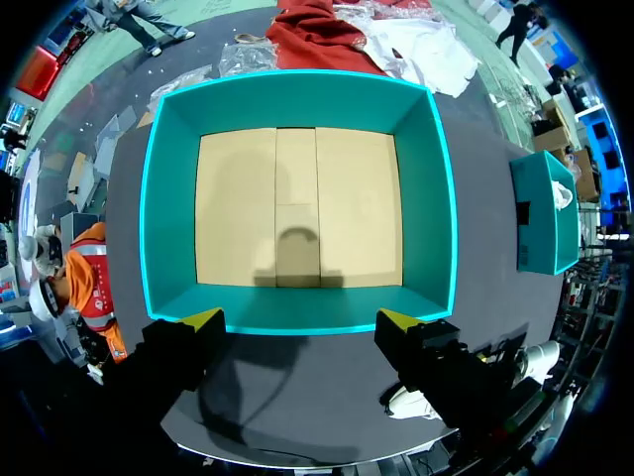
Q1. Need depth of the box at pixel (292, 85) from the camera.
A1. Depth: 0.217 meters.

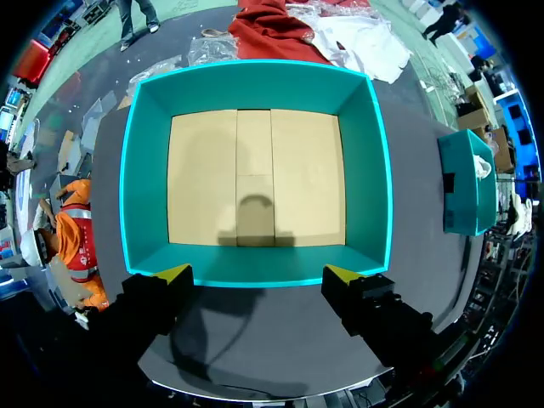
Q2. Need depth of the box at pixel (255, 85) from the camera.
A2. Depth: 0.248 meters.

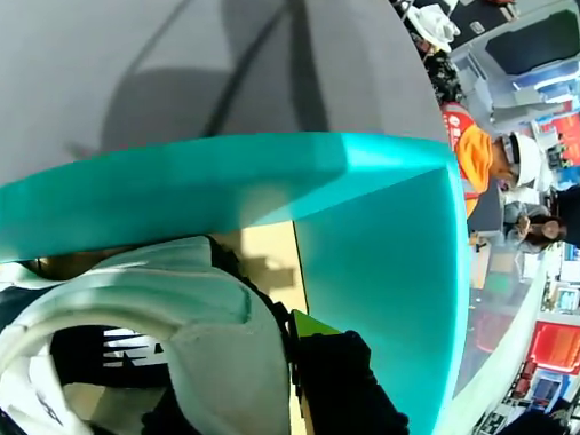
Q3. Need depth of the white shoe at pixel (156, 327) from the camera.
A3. Depth: 0.065 meters.

